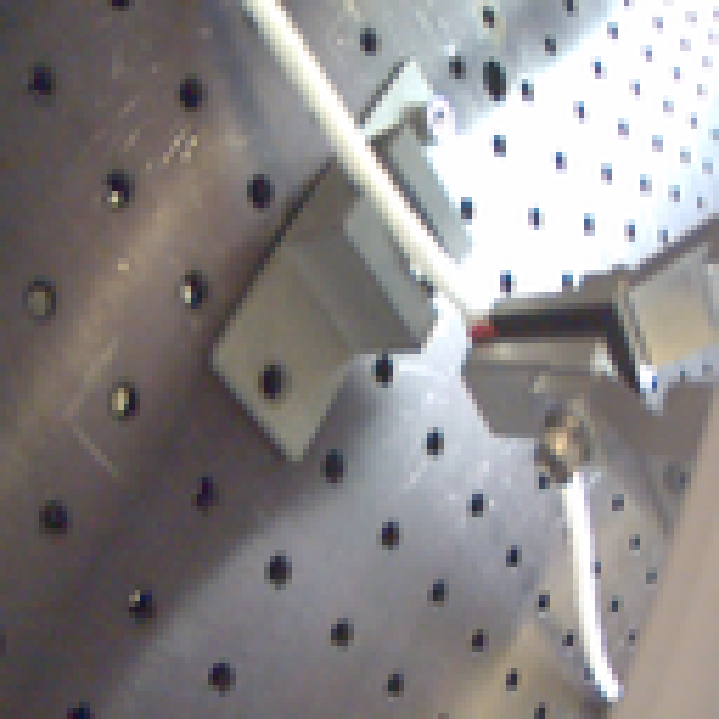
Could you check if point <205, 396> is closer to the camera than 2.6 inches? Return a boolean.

false

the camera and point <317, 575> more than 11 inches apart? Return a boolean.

false

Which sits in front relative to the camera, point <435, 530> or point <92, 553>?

It's point <92, 553>.

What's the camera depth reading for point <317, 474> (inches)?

Close to 5.8 inches.

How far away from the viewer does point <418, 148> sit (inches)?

Its depth is about 5.1 inches.

